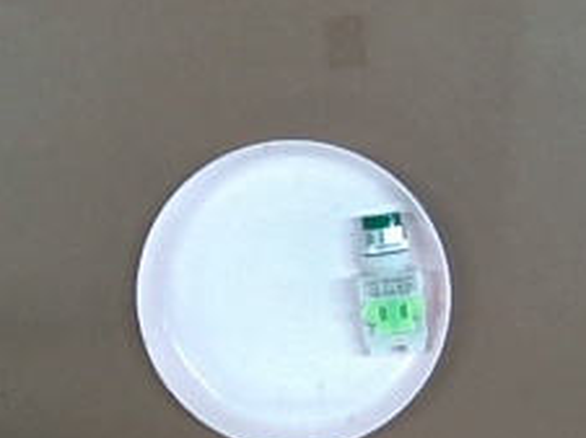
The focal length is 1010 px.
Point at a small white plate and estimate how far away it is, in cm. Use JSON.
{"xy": [250, 325], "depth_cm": 60.9}
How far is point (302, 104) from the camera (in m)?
0.59
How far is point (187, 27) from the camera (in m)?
0.58
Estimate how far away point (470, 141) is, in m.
0.59
